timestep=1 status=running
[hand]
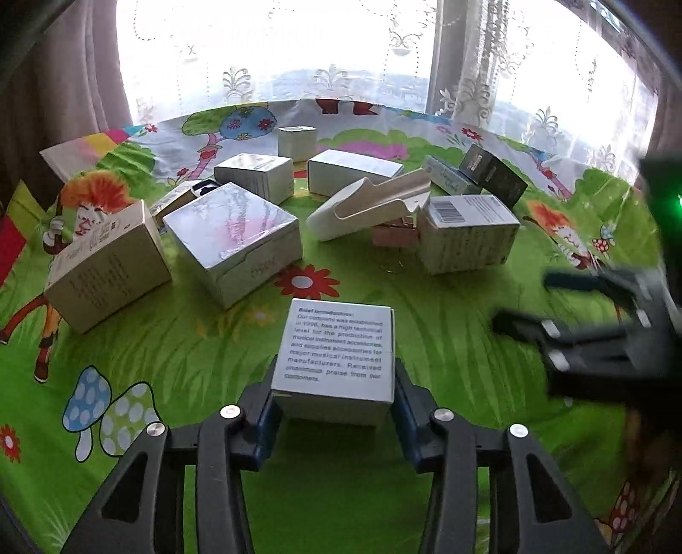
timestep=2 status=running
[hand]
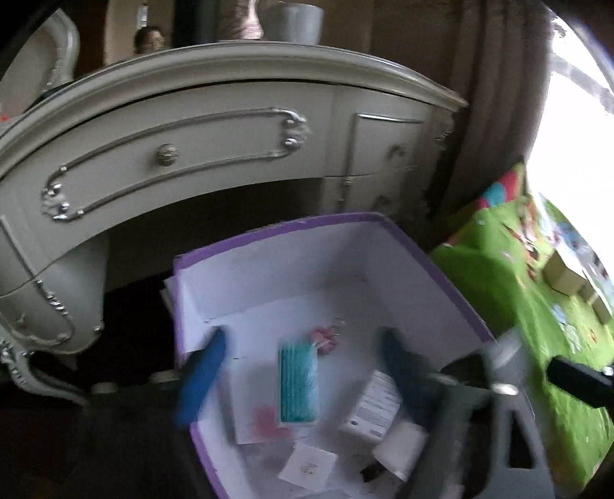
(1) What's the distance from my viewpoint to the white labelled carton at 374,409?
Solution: approximately 17.7 centimeters
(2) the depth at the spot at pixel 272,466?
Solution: approximately 16.3 centimeters
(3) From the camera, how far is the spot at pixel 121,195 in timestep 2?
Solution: approximately 23.2 centimeters
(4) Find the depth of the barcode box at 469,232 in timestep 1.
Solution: approximately 15.0 centimeters
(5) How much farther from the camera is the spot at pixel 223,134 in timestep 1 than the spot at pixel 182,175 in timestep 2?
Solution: 8.3 centimeters
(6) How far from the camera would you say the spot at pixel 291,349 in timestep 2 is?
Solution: approximately 19.4 centimeters
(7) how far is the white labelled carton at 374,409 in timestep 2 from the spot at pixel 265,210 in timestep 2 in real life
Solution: approximately 34.5 centimeters
